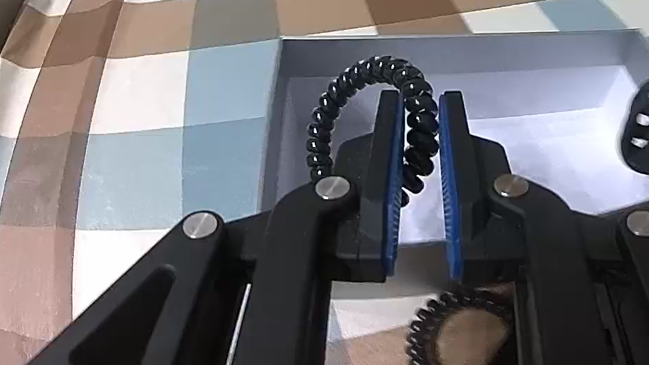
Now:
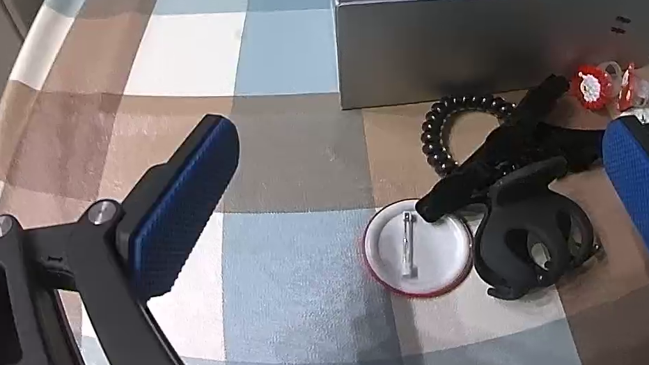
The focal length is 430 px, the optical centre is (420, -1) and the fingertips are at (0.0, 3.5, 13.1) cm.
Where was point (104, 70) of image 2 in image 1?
[45, 307]
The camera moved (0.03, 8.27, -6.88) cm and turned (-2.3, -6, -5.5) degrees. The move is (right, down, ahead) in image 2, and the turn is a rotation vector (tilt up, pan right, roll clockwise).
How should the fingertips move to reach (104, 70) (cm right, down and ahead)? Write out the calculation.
In image 1: (45, 307)
Lens distortion: too large to triangulate
Estimated depth ≈ 19.0 cm
Right of the camera ≈ -17.7 cm
Down from the camera ≈ 3.9 cm
Offset = (right, down, depth) - fingertips = (-17.7, 3.9, 19.0) - (0.0, 3.5, 13.1) = (-17.7, 0.4, 5.9) cm
Would closing now pinch that exact spot? no
